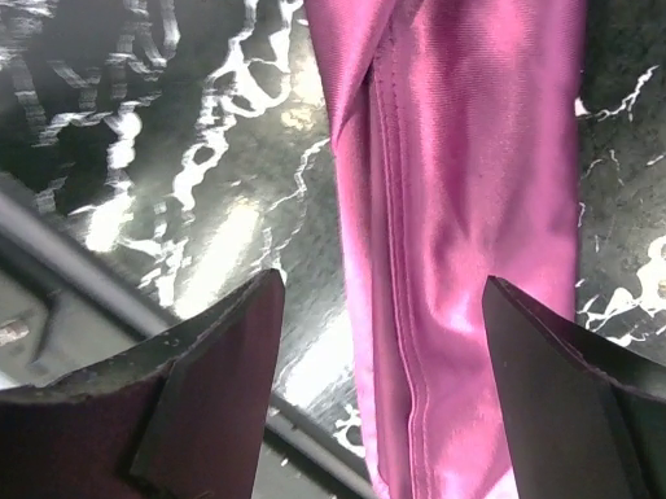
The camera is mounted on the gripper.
How far away is the cloth at 446,12 from the hand's fingertips? -> Approximately 85 millimeters
